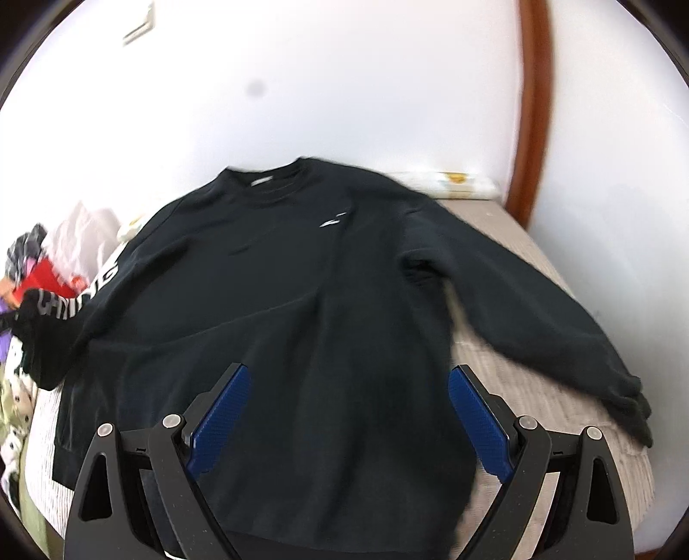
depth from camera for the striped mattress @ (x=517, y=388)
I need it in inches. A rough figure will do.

Estimated at 8in.

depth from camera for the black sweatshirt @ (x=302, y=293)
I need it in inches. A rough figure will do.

Estimated at 12in.

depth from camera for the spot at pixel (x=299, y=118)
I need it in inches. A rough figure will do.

Estimated at 16in.

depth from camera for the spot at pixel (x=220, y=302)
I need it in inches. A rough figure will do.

Estimated at 12in.

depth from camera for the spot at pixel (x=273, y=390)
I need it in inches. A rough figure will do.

Estimated at 8in.

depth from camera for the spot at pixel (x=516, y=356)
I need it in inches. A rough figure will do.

Estimated at 9in.

